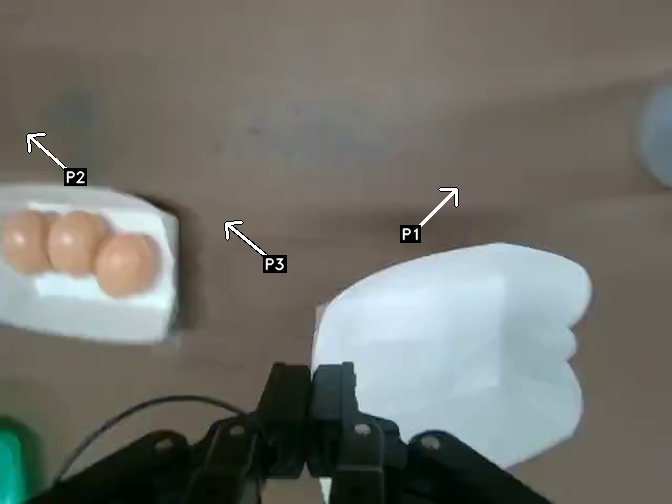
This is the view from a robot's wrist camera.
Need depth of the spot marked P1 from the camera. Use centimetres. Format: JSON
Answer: {"value_cm": 31.8}
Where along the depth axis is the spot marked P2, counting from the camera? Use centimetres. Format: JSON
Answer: {"value_cm": 34.6}
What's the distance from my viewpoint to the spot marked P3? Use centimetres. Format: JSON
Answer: {"value_cm": 34.4}
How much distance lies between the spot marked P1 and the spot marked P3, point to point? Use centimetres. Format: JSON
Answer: {"value_cm": 19.0}
